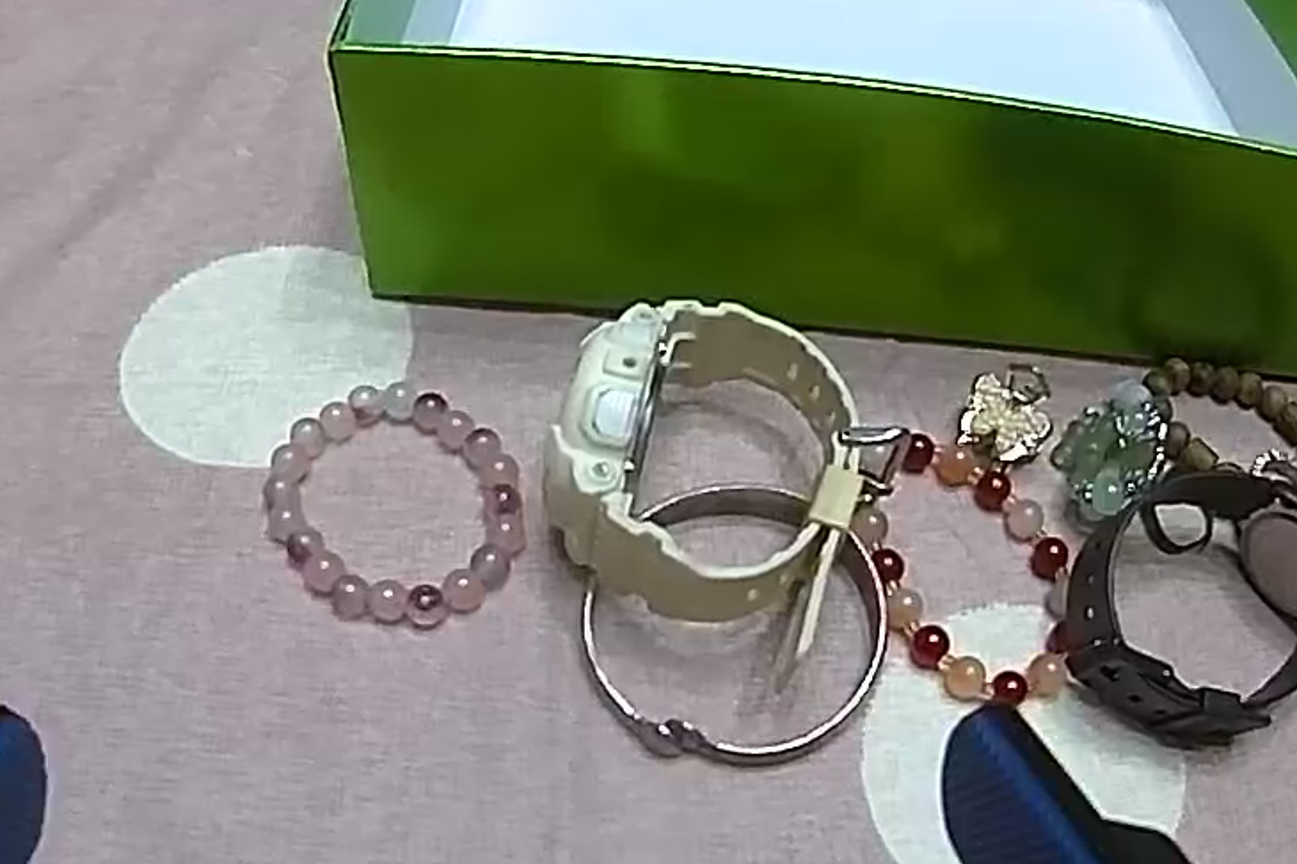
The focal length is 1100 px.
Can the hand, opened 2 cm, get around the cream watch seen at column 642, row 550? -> No.
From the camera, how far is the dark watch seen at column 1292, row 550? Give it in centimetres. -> 19.0
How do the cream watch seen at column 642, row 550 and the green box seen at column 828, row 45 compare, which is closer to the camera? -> cream watch
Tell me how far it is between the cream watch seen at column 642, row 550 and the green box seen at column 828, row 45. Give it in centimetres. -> 21.1
